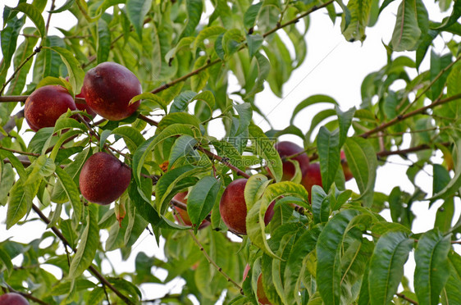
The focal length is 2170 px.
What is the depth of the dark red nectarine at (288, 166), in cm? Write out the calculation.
Edges: (281, 141), (290, 180)
Physical size ≈ 4.9 cm
Apparent size = √((290 − 281)² + (180 − 141)²) = 40 px
Depth = focal length × physical size / apparent size = 2170 × 4.9 / 40 = 265.8 cm
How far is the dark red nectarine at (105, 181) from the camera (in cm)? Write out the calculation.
Edges: (104, 151), (104, 205)
Physical size ≈ 5.7 cm
Apparent size = 205 − 151 = 54 px
Depth = focal length × physical size / apparent size = 2170 × 5.7 / 54 = 229.1 cm
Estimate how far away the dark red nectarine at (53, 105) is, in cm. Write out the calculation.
Edges: (27, 122), (68, 91)
Physical size ≈ 5.6 cm
Apparent size = √((68 − 27)² + (122 − 91)²) = 51 px
Depth = focal length × physical size / apparent size = 2170 × 5.6 / 51 = 238.3 cm
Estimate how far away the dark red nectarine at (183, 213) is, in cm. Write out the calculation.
Edges: (177, 193), (202, 228)
Physical size ≈ 5.1 cm
Apparent size = √((202 − 177)² + (228 − 193)²) = 43 px
Depth = focal length × physical size / apparent size = 2170 × 5.1 / 43 = 257.4 cm
